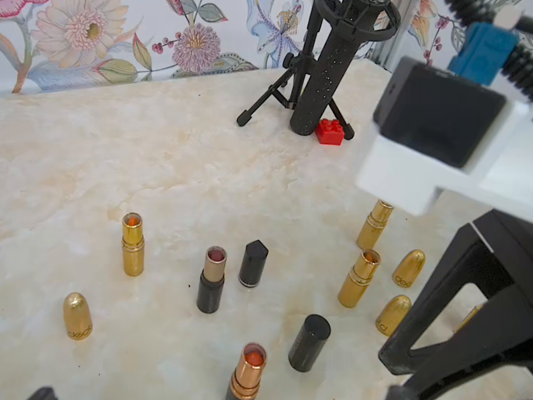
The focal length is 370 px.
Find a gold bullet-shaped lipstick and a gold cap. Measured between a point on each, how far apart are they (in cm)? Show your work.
Gold bullet-shaped lipstick: pixel (355, 283), depth ≈ 32.9 cm
Gold cap: pixel (78, 311), depth ≈ 27.4 cm
Gap across the image ≈ 22.3 cm
Depth gap = 32.9 - 27.4 = 5.5 cm
Total distance = sqrt(gap across the image^2 + depth gap^2) = sqrt(22.3^2 + 5.5^2) = 23.0 cm
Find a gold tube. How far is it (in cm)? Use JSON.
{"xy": [377, 218], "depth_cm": 37.9}
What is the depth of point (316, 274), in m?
0.370
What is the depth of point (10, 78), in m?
0.547
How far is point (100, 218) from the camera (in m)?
0.382
